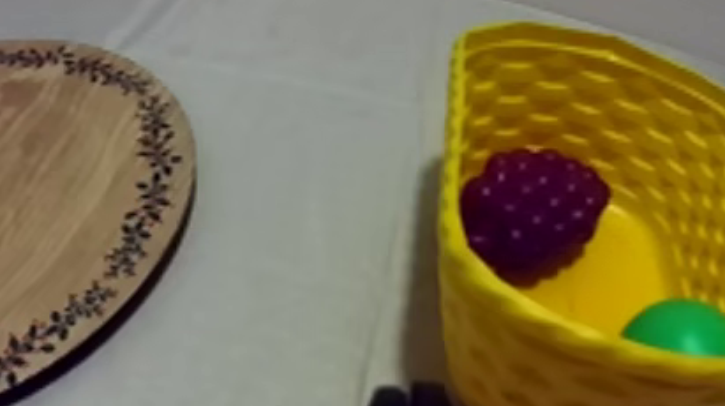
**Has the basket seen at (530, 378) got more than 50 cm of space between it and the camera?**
no

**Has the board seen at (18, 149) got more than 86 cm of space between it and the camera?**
no

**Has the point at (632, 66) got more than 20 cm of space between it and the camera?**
yes

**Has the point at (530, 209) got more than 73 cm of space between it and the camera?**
no

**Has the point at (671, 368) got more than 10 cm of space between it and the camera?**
yes

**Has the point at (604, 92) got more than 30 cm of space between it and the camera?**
yes

